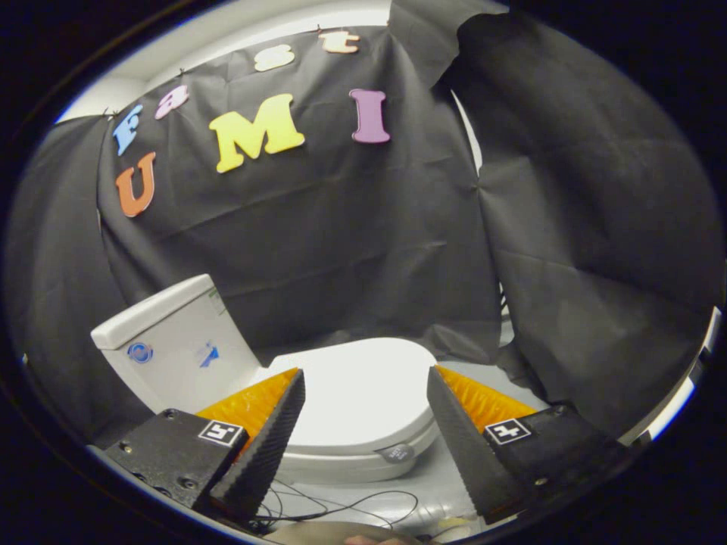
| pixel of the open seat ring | Open seat ring not visible. |
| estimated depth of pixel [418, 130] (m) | 0.82 |
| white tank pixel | [176, 344] |
